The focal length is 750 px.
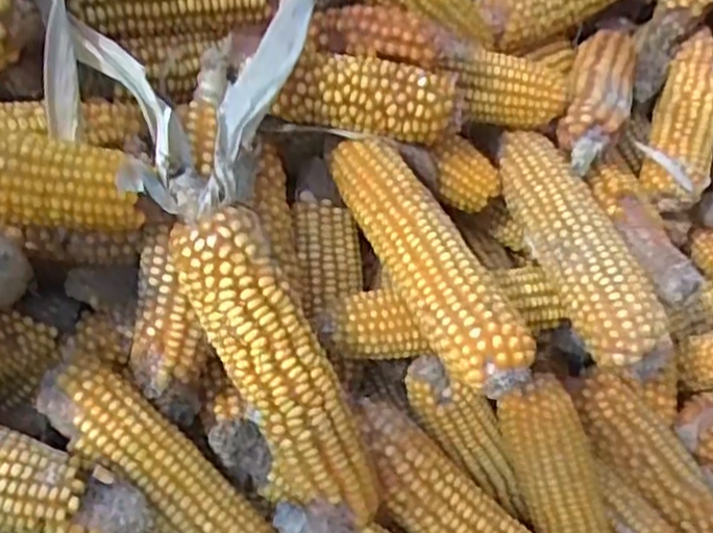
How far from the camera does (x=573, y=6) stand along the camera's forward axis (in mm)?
527

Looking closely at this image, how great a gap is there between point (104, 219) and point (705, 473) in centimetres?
44.9

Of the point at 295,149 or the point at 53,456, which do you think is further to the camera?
the point at 295,149

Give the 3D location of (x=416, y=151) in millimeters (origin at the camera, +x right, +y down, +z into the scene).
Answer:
(37, -71, 464)

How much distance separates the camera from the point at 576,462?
46.2 centimetres

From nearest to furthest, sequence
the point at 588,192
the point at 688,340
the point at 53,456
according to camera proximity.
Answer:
the point at 53,456 < the point at 588,192 < the point at 688,340

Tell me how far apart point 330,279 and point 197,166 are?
11.6 cm

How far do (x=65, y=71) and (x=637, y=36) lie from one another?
0.433 meters

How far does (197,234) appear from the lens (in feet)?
1.193

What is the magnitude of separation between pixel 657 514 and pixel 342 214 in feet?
0.984

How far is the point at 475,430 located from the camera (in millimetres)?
467

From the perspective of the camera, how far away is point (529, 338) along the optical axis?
382mm

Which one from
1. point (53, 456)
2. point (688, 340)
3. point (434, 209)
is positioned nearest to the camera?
point (53, 456)

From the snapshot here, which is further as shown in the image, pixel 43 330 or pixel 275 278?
pixel 43 330

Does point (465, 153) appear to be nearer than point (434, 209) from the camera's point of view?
No

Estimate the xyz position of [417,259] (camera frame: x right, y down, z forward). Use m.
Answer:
(0.033, -0.004, 0.407)

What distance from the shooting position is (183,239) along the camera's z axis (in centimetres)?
36.8

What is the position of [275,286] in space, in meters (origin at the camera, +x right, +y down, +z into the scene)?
(-0.040, 0.010, 0.374)

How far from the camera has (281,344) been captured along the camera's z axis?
0.373 m

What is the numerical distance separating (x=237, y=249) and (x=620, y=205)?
27.0cm

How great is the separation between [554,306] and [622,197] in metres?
0.092

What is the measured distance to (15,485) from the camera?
1.163 ft

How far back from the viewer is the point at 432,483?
0.429 metres
